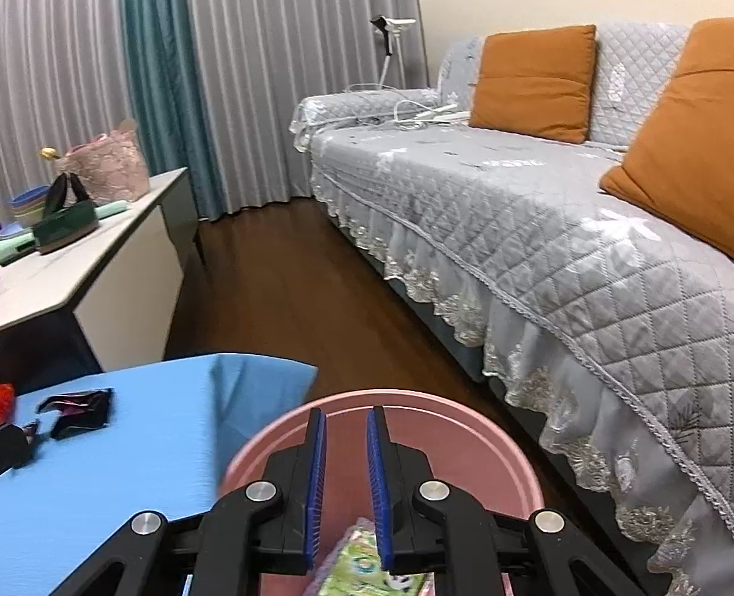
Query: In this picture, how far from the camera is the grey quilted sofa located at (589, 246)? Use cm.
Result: 33.0
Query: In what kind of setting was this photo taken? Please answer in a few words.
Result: A domestic living room
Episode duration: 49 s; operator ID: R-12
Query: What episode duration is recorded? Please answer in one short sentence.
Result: The recorded episode duration is 49 s.
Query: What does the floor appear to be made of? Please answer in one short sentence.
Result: The floor appears to be made of dark brown wood or a wood-look laminate.
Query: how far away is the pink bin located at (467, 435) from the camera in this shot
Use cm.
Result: 31.3
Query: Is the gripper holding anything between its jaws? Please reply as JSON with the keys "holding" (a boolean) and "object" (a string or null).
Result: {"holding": false, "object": null}
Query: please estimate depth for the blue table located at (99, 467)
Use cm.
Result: 23.3
